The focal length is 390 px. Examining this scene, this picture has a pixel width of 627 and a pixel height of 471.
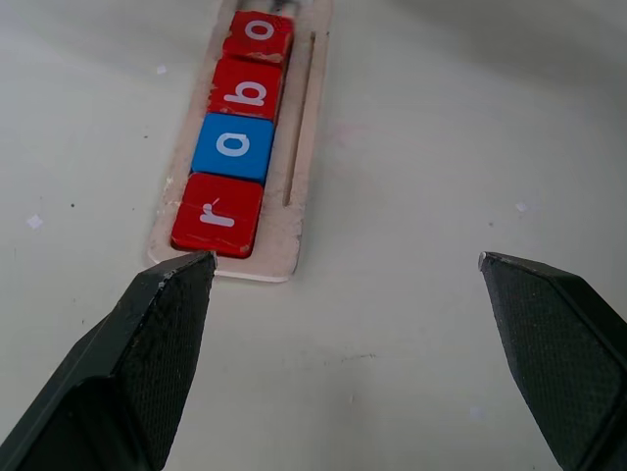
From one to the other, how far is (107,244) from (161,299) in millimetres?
105

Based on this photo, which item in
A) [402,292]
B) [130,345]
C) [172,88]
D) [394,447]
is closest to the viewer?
[130,345]

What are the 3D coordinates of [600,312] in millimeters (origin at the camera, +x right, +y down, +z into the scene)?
(50, 13, 66)

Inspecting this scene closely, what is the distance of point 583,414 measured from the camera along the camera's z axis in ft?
0.213

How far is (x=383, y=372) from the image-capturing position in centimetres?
14.6

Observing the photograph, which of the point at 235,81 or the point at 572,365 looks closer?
the point at 572,365

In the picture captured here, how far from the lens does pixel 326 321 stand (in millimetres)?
153

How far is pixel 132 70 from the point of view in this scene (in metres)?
0.193

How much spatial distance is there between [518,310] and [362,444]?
81mm

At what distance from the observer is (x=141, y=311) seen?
0.218 feet

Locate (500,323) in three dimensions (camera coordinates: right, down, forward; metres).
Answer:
(0.046, 0.021, 0.094)

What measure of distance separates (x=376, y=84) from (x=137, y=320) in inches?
7.03

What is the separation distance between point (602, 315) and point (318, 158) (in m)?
0.136

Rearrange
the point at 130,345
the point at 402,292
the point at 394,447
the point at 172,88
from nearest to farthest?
the point at 130,345, the point at 394,447, the point at 402,292, the point at 172,88

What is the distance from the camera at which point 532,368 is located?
8.0 centimetres

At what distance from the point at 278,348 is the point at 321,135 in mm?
102

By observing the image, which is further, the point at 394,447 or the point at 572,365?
the point at 394,447

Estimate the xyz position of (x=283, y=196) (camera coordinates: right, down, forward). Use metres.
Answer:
(-0.013, -0.017, 0.168)

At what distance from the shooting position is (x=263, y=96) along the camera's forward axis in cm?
18.3

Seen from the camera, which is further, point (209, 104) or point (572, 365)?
point (209, 104)

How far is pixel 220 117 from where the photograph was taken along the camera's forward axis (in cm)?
17.6

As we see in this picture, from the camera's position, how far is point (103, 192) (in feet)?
0.546

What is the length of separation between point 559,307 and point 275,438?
102 millimetres
